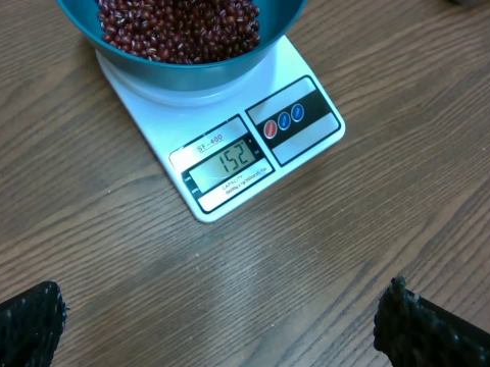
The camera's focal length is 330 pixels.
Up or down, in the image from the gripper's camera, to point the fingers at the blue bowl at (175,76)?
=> up
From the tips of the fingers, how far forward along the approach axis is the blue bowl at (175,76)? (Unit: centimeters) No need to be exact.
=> 14
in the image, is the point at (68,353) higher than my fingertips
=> no
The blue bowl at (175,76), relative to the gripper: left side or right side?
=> left
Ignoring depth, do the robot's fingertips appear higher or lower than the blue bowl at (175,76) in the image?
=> lower
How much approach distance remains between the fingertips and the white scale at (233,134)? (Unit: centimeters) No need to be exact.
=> 19
